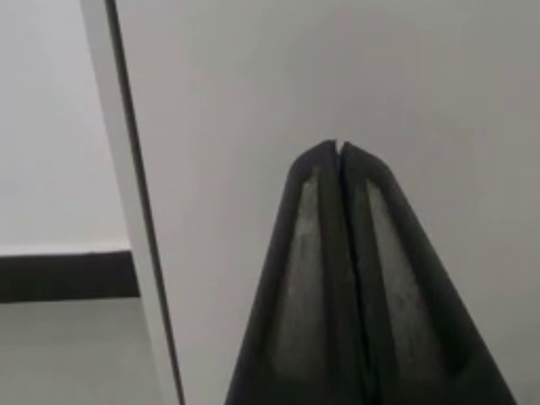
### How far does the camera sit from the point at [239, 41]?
Roughly 0.255 m.

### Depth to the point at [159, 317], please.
Looks like 0.358 m.

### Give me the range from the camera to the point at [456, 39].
It's roughly 0.265 m from the lens.

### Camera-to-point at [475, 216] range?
0.336 m, roughly.

